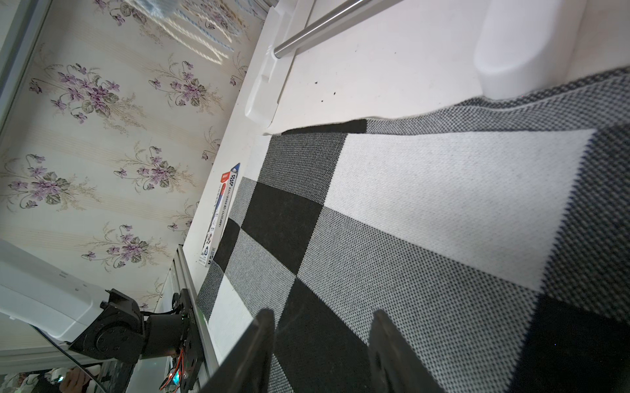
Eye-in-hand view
[INFO] distant one of the point at [281, 346], the point at [467, 88]: the point at [281, 346]
[INFO] the point at [69, 41] depth estimate: 0.48 m
[INFO] 3D dist the point at [512, 115] to the point at [219, 314]: 0.38 m
[INFO] estimated 3D distance, the point at [281, 346] to the point at [362, 183]: 0.16 m
[INFO] the point at [219, 314] camera range: 0.32 m
[INFO] the point at [512, 115] observed depth: 0.11 m
